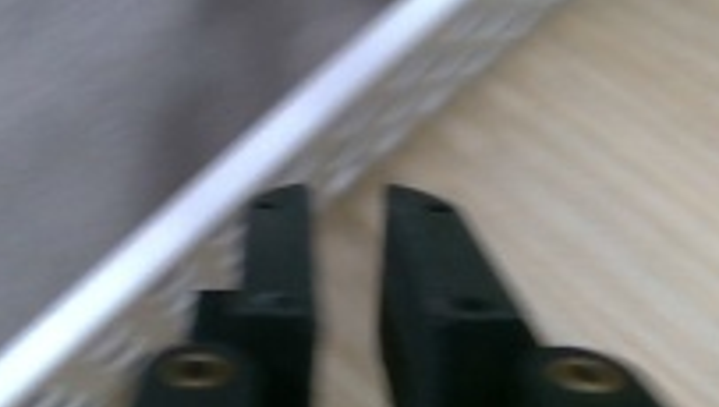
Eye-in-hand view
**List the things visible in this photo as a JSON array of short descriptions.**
["black gripper fingers", "long white edge or strip", "whitish textured side beneath the white edge", "grey area", "light wood-look surface"]

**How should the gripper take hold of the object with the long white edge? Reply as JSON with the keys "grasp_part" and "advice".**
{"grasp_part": "the white edge", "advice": "Line the fingers up so that one goes on each side of the edge, then close gently, since the view is blurry and the material is unclear."}

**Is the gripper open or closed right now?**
Open, with a gap between fingers

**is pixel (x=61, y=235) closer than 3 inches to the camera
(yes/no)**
no

